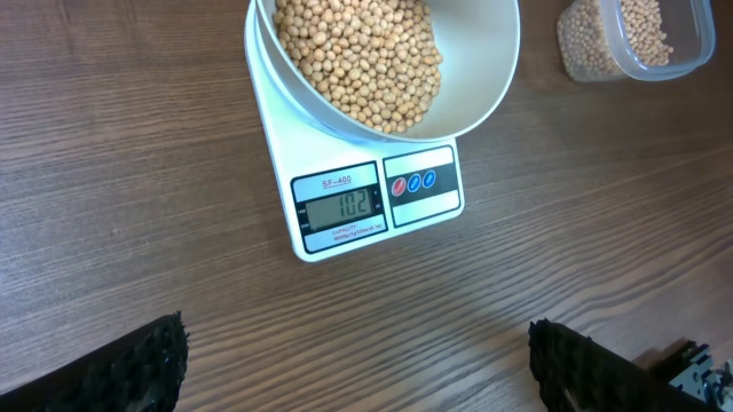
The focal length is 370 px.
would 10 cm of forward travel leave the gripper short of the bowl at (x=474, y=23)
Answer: Yep.
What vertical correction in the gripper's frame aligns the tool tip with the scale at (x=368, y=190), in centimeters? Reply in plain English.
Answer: The gripper's vertical error to the scale at (x=368, y=190), expressed in its own frame, is 4.0 cm down.
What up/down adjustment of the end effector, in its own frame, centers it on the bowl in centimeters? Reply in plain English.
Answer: Measured in the wrist cam image, the bowl's vertical distance from the end effector's aim line is 7.4 cm up.
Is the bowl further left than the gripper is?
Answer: Nope.
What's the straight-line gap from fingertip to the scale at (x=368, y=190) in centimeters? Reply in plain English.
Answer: From the fingertips, the distance to the scale comes to 18.9 cm.
